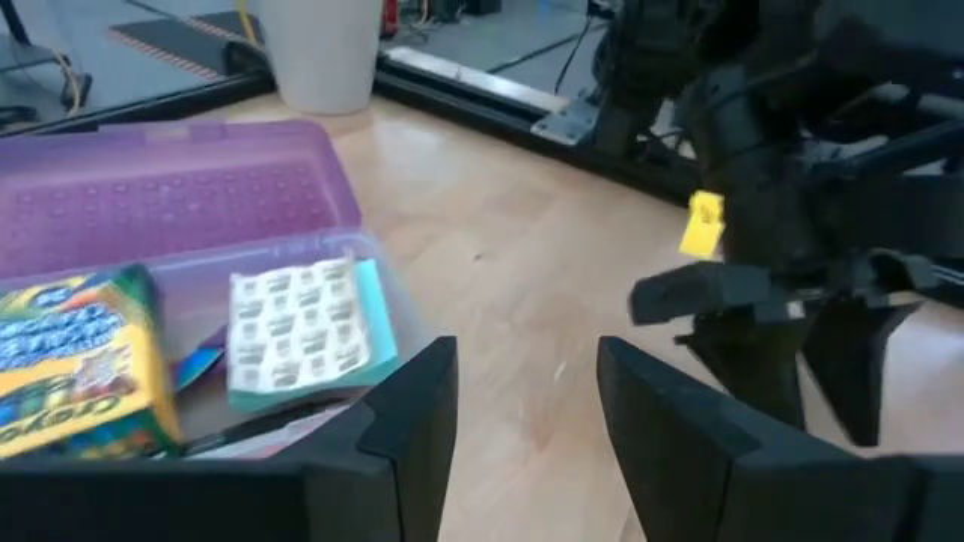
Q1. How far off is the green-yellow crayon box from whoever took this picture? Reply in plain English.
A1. Measured from the camera, the green-yellow crayon box is 0.197 metres away.

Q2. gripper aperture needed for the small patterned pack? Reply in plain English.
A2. For the small patterned pack, the width is 0.063 metres.

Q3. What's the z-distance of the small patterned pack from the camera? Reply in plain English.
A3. Along the camera's viewing axis, the small patterned pack is 0.240 metres out.

